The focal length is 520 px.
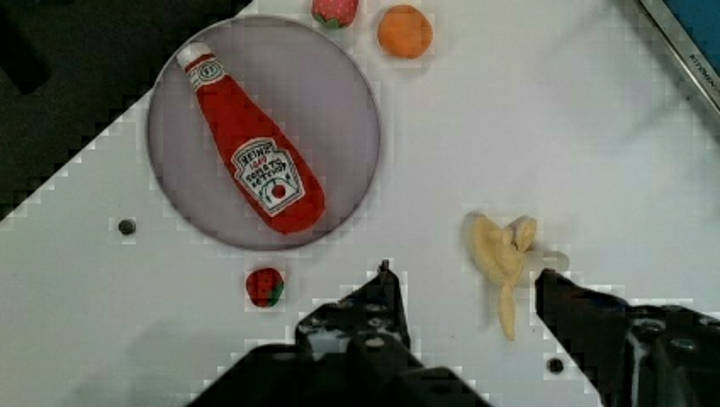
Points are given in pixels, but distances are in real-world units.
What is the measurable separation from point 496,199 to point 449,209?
0.182ft

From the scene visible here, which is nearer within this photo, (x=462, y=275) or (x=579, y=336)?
(x=579, y=336)

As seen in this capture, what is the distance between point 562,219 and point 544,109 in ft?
0.416

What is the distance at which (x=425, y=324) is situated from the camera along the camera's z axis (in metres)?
0.584

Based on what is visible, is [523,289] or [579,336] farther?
[523,289]

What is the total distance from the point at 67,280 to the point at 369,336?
56.0cm

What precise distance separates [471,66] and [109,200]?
428mm

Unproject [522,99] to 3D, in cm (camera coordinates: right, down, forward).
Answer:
(17.4, -11.3, 59.6)

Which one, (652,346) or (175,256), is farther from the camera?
(175,256)

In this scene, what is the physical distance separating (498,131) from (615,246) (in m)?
0.186

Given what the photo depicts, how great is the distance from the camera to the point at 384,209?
1.936 ft

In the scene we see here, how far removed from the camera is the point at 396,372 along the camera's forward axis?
93 millimetres

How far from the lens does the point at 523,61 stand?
59.6 cm

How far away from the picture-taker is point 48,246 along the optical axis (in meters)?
0.570

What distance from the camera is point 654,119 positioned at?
0.601 metres

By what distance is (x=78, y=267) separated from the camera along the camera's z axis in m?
0.568

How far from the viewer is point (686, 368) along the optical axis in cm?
10.3

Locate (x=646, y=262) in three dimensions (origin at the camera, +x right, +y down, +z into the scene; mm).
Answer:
(314, 72, 595)

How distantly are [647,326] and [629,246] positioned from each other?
0.522 meters

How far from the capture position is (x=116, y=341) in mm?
563

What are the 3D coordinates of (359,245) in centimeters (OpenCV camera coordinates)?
(-1.1, 5.3, 58.9)
